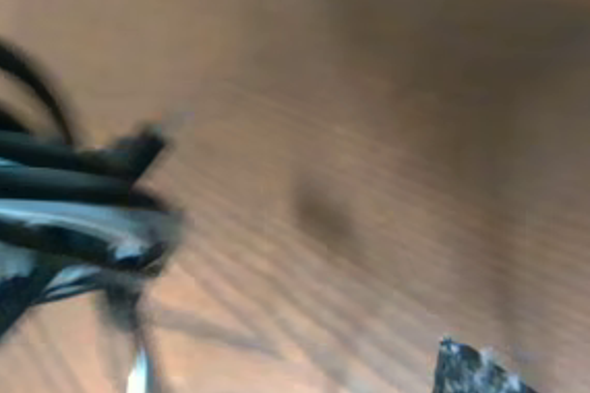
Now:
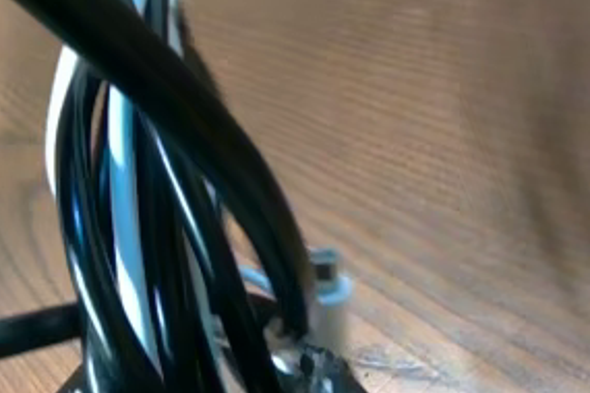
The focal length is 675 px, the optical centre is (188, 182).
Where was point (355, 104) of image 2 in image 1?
[360, 181]
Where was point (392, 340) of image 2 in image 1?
out of view
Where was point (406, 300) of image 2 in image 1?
[403, 383]
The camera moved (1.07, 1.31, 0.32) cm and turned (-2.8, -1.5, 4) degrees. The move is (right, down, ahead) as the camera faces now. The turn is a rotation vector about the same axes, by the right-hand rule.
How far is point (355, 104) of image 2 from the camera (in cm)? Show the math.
Match in image 1: (360, 181)
Lens distortion: small
Without the rotation = (360, 181) rotated by (2.8, 1.5, -4) degrees = (378, 135)
Disparity in y = 135 − 104 = 31 px
Pixels from centre = 135 − 182 = -47 px
Depth = (focal length × move down − pixels from centre × move ahead) / disparity = (675 × 1.31 − (-47) × 0.32) / 31 = (884.25 − (-15.04)) / 31 = 899.29 / 31 = 29.0 cm
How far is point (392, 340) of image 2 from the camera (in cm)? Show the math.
Match in image 1: out of view, so can't triangulate
Depth ≈ 24.4 cm
